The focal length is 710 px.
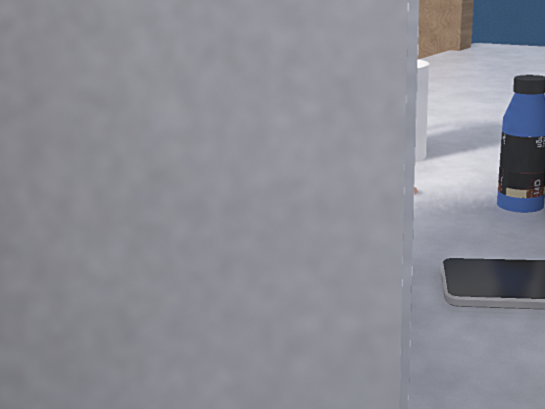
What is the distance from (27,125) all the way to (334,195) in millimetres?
121

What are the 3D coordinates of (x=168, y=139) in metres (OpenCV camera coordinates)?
(-0.039, -0.024, 0.264)

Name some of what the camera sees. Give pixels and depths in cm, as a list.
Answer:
- bottle (524, 146): 66.0 cm

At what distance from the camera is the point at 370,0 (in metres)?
0.233

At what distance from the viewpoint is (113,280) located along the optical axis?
29.0 cm

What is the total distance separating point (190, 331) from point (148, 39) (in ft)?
0.388

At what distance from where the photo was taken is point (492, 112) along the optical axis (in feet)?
3.528

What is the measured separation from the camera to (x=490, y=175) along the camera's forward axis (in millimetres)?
794

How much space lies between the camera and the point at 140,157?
26.9 centimetres

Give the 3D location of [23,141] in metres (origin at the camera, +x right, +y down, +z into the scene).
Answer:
(-0.097, -0.024, 0.276)

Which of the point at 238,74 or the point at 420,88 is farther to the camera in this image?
the point at 420,88

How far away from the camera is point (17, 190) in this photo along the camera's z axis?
0.284 m

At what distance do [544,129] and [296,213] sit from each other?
467 mm

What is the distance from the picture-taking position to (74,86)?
264 mm

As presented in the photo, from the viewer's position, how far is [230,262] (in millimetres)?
277

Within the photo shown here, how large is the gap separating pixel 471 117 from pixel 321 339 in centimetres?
84.0
